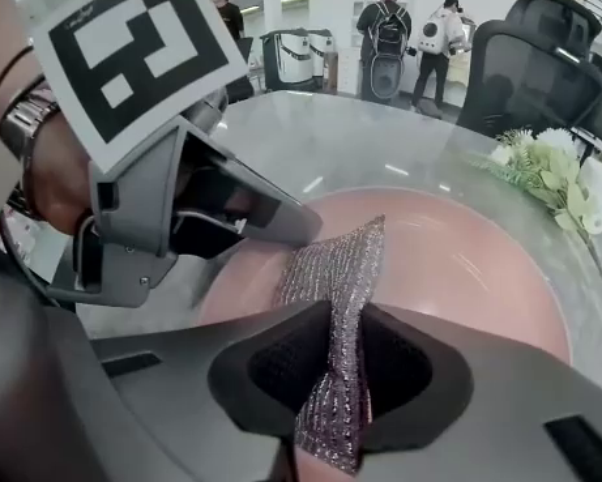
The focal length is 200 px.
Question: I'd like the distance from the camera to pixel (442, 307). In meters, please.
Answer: 0.13 meters

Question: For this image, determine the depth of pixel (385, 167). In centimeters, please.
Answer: 24 centimeters

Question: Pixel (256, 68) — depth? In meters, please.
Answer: 2.79 meters

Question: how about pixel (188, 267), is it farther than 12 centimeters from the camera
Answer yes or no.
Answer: Yes

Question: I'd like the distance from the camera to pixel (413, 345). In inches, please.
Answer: 2 inches

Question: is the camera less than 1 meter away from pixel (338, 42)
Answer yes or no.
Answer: No

